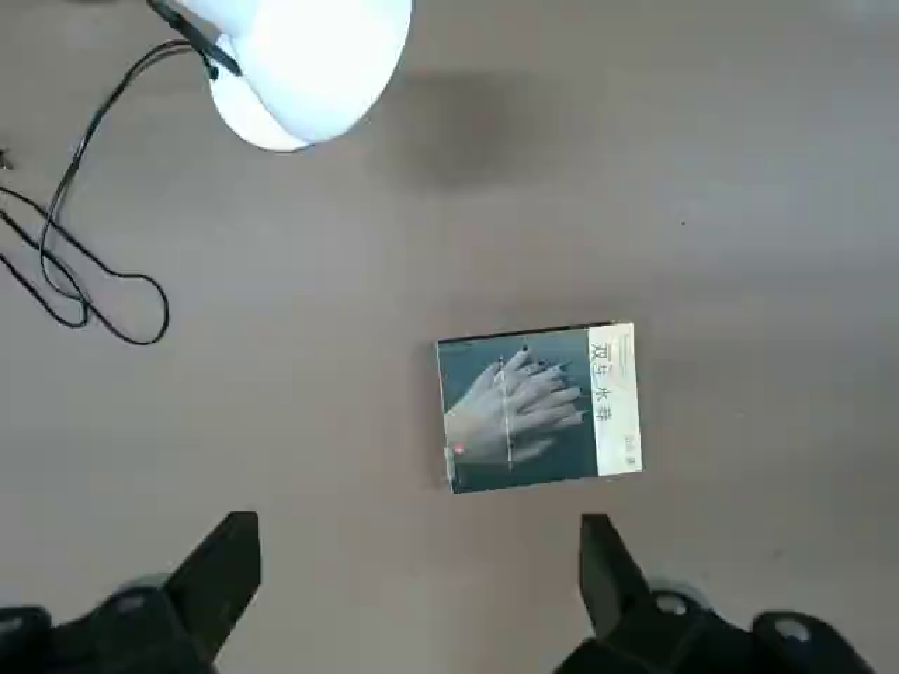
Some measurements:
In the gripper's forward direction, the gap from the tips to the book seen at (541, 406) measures 0.419 metres.
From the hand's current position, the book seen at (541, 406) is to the right.
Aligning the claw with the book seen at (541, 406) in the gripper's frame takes 0.096 metres right and 0.068 metres down.
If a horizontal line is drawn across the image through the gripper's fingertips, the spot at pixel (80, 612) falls below it.
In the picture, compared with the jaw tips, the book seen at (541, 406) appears higher.
